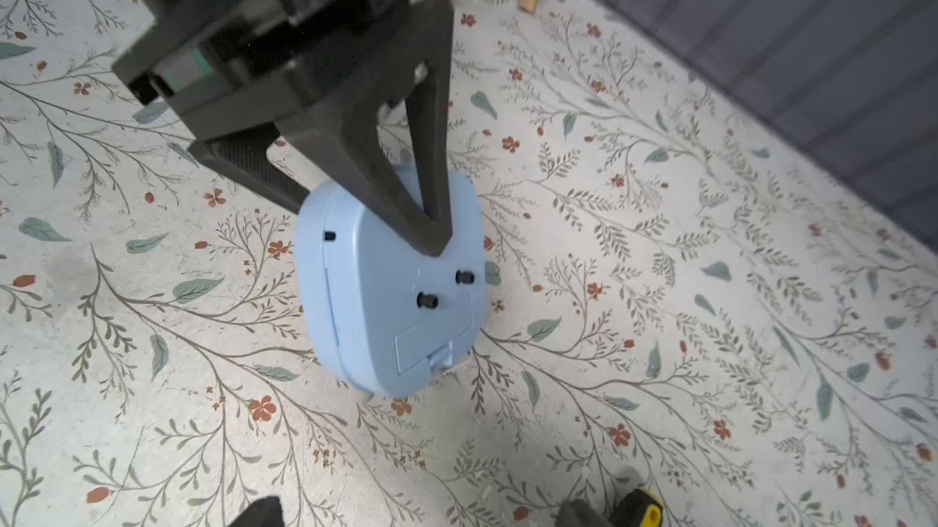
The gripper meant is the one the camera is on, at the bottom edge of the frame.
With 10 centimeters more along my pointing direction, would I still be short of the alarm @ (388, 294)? No.
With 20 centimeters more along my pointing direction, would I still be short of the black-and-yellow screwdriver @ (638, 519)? No.
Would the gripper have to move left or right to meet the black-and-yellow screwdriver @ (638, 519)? Right.
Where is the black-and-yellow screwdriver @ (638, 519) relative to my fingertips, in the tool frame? Right: 13.8 centimeters, down: 13.2 centimeters and forward: 9.4 centimeters.
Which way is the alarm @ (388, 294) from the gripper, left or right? Left.
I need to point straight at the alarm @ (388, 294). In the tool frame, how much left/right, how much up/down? Left: 1.4 centimeters and up: 3.0 centimeters.
